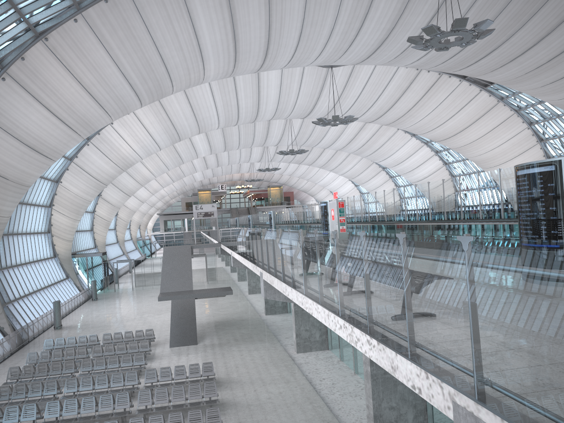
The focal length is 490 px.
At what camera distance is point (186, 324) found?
2736 centimetres

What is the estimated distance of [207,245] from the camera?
30786 millimetres

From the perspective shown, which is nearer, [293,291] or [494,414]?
[494,414]

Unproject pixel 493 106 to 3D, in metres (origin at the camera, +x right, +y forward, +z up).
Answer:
(20.43, 47.11, 10.17)

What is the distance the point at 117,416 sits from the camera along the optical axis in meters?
15.4

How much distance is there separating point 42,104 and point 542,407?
2667 centimetres

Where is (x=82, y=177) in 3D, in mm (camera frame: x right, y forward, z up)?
(-17546, 42923, 3025)

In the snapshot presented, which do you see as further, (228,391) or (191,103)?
(191,103)

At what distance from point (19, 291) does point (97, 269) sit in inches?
638

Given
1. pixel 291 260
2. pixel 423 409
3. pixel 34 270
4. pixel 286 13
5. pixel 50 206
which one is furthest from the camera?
pixel 50 206

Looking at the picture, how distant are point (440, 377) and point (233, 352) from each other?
21.1m

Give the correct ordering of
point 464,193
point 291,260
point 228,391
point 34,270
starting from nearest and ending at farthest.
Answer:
point 291,260 → point 464,193 → point 228,391 → point 34,270

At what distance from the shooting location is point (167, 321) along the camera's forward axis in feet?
106

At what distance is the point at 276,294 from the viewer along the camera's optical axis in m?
12.7

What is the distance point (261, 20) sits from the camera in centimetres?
2642

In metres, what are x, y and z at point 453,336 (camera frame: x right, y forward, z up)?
(1.17, 3.35, -0.86)

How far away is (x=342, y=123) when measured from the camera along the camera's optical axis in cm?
4203

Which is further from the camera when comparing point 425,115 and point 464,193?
point 425,115

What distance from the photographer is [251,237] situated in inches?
572

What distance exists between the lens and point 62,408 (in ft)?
52.3

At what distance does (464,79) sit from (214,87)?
22.7 meters

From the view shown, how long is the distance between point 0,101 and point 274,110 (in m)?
28.1

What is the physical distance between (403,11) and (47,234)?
3377 cm
